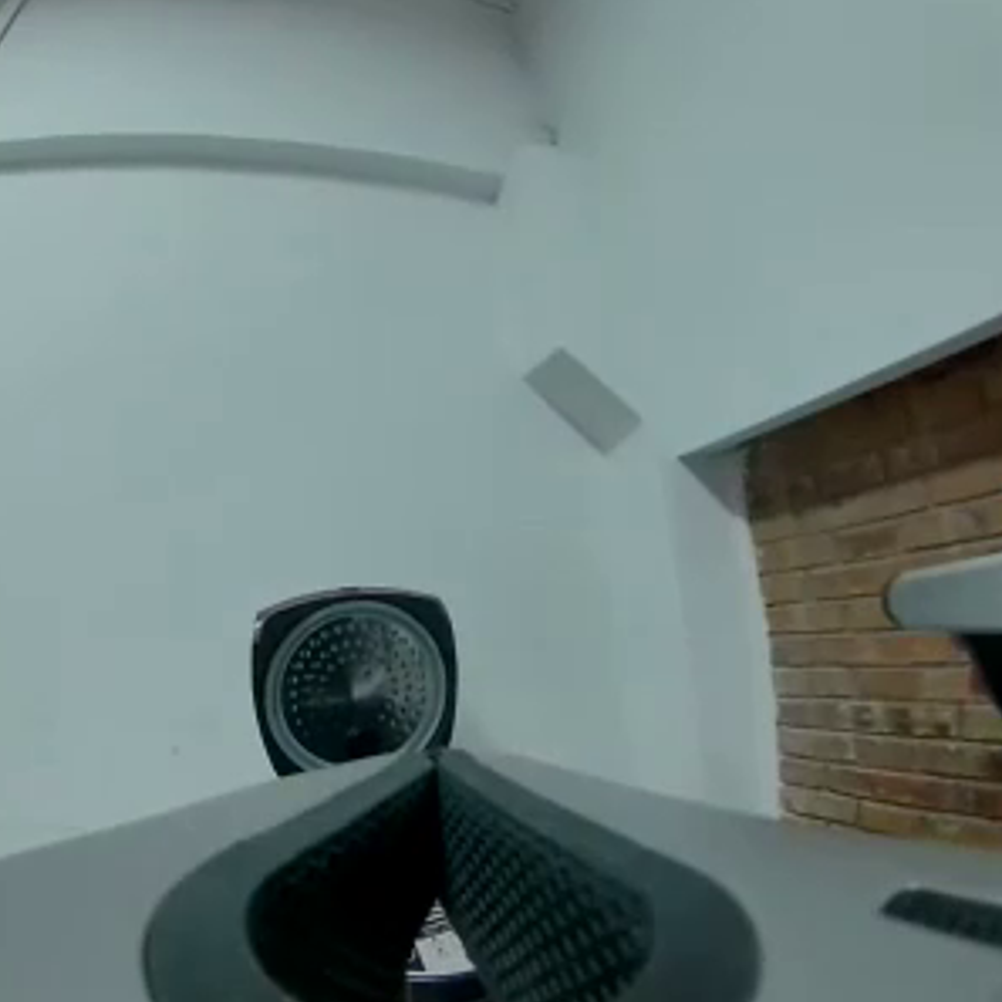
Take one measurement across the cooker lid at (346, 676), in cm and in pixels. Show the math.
Physical size ~ 25.4 cm
Edge pixels: (255, 694), (454, 656)
Size in the image = sqrt((454 - 255)**2 + (694 - 656)**2) = 203 px
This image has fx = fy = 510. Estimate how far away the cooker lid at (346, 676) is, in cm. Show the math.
Depth = focal length * physical size / size in the image = 510 * 25.4 / 203 = 63.8 cm
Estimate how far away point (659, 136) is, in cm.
82.3
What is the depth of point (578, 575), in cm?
96.3
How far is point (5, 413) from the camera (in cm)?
67.8
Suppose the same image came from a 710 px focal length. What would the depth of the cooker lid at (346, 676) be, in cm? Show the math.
Depth = focal length * physical size / size in the image = 710 * 25.4 / 203 = 88.8 cm
